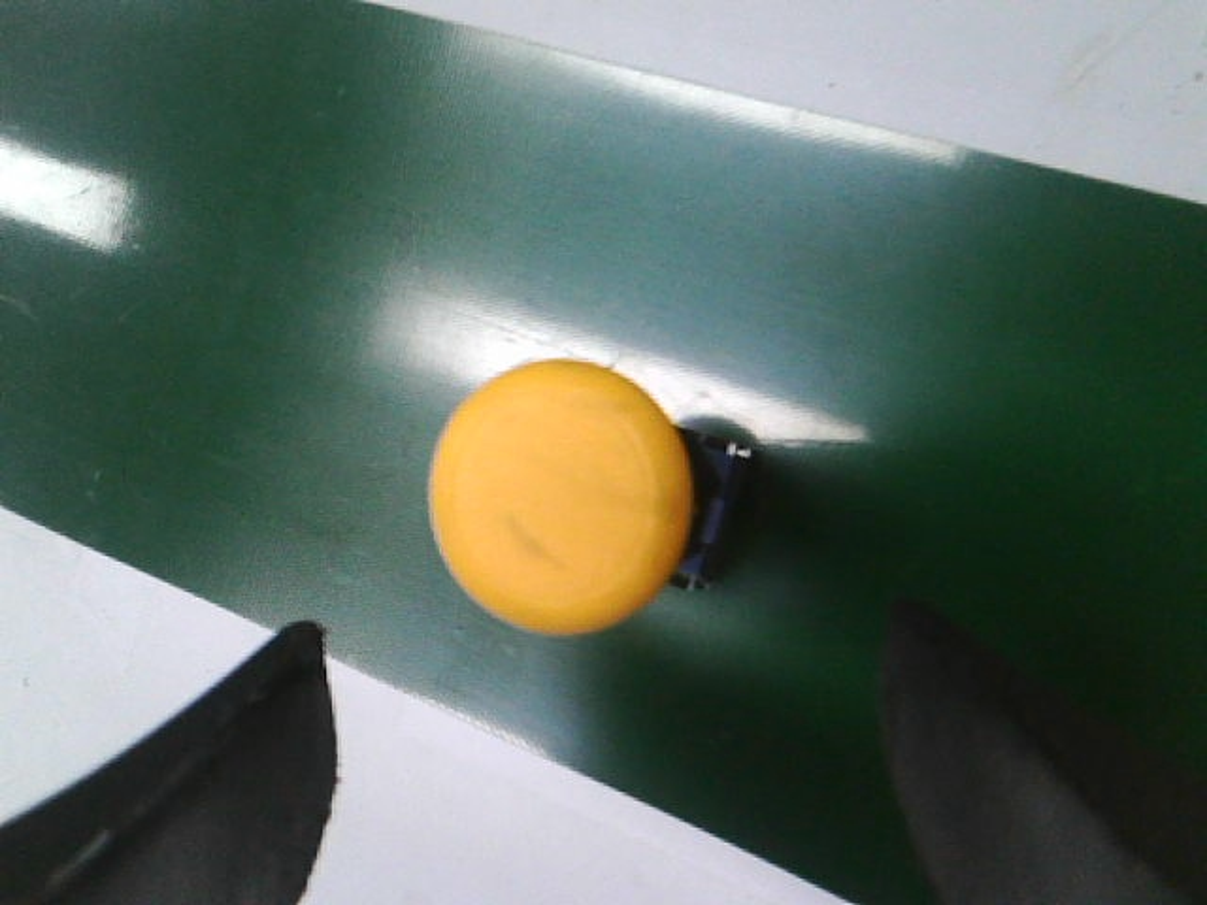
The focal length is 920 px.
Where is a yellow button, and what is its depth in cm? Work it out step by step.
Position in the image: (559, 491)
Edges: (561, 361), (561, 632)
Apparent span = 632 − 361 = 271 px
Real span ≈ 3.8 cm
Distance from the camera = focal length × real span ÷ apparent span = 920 × 3.8 ÷ 271 = 12.9 cm
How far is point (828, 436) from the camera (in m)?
0.189
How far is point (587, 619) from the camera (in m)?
0.127
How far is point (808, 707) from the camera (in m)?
0.188
